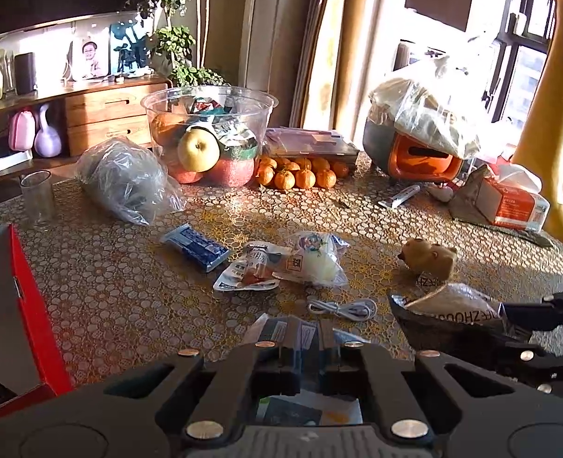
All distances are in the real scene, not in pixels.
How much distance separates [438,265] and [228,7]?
1.712 meters

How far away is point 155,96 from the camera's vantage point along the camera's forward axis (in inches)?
22.53

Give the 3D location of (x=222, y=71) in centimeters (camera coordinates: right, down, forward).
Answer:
(-32.9, -84.3, 172.9)

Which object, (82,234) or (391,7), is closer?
(82,234)

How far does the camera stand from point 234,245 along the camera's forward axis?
0.466 metres

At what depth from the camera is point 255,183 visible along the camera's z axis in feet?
2.048

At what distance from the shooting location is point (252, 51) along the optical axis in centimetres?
161.0

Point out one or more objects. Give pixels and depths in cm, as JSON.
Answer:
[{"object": "flat packet", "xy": [298, 413], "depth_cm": 25.0}]

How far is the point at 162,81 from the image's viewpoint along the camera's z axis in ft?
4.824

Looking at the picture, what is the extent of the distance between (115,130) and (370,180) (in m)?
1.300

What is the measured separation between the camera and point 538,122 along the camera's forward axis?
68.3 cm

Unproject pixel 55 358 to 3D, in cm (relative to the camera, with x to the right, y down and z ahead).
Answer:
(-19.7, 10.8, 24.0)

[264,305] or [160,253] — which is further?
[160,253]

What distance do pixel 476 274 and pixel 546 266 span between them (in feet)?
0.628

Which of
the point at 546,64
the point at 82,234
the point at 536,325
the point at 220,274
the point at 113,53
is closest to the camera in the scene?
the point at 536,325

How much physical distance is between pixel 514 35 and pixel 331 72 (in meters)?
1.784

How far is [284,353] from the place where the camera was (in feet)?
0.326

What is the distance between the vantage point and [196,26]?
1524mm
